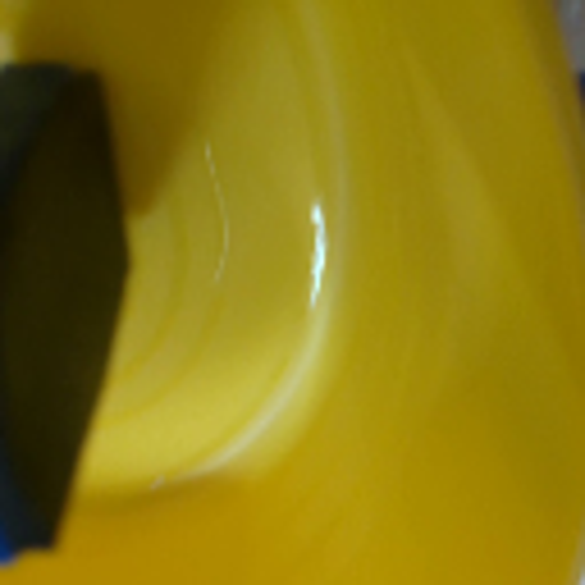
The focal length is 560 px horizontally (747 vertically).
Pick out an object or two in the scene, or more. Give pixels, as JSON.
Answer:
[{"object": "yellow dish", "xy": [345, 299]}]

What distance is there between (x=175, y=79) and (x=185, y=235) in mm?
15

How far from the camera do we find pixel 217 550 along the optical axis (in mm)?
85

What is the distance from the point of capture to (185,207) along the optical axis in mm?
76

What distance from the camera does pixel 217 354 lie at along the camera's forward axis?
83 millimetres

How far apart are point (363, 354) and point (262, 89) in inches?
1.16

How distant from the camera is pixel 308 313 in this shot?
80 mm

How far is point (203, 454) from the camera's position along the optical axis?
8.7 cm

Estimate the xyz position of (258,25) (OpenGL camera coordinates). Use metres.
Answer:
(-0.004, 0.024, -0.069)

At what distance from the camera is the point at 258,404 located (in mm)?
84

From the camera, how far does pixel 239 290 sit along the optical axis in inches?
3.14

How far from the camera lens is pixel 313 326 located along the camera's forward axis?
0.263 feet

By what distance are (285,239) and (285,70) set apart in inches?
0.66

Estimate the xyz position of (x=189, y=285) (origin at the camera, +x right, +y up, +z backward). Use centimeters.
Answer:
(-1.5, 0.1, -7.9)
